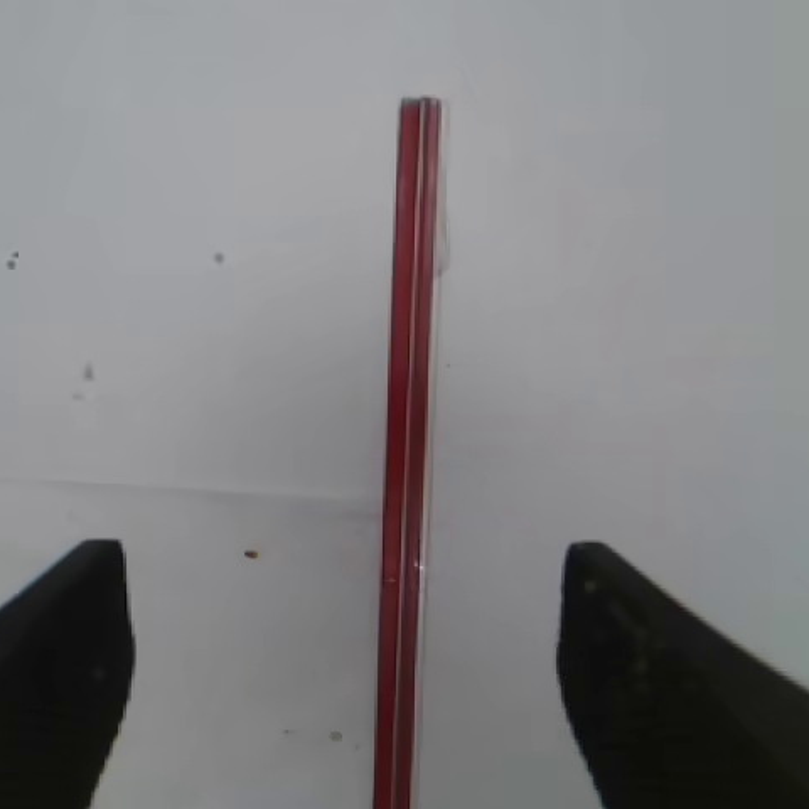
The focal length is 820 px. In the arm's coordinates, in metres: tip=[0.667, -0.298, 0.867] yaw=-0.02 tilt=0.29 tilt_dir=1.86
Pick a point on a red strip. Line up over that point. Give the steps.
Red strip: pixel (413, 439)
Going straight down, the gripper lands at: (375, 466)
Gap right in the picture ≈ 0.010 m
Gap up in the picture ≈ 0.007 m
Picture right, in the arm's axes = (cos(yaw), sin(yaw)) = (cos(-0.02), sin(-0.02)) = (1.000, -0.020)
Picture up, in the arm's axes = (-sin(yaw), cos(yaw)) = (0.020, 1.000)
Move = gap right · picture right + gap up · picture up = 0.010 · (1.000, -0.020) + 0.007 · (0.020, 1.000) = (0.010, 0.007) m
New position = tip + move = (0.667, -0.298) + (0.010, 0.007) = (0.677, -0.291) m
Distance to move = √(0.010² + 0.007²) = 0.012 m
Lined up to begin with (within 0.02 m)? 0.012 < 0.02, so yes
